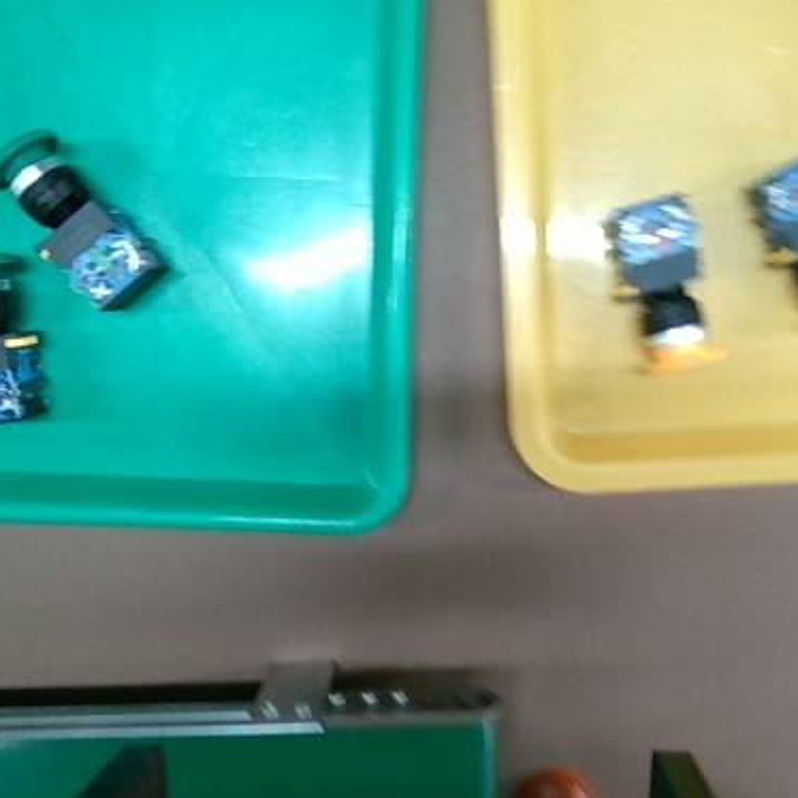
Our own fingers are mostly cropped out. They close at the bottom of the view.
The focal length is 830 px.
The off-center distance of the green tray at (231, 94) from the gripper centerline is 99 mm left.
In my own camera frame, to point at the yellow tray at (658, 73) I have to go up.
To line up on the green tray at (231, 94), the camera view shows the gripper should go up.
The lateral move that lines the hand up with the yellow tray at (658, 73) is 102 mm right.
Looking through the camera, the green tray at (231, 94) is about 385 mm away.
